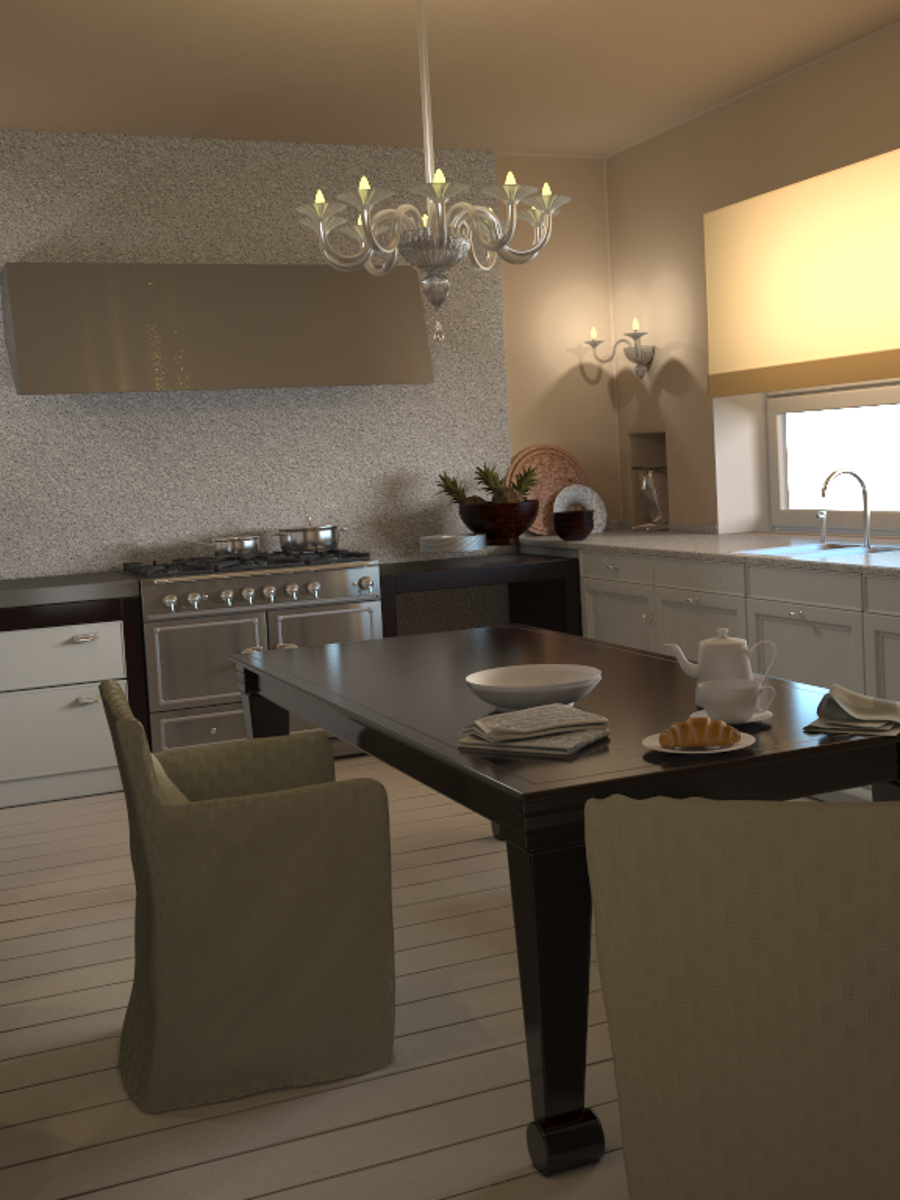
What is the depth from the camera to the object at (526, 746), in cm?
252.3
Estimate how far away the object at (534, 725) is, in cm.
255.8
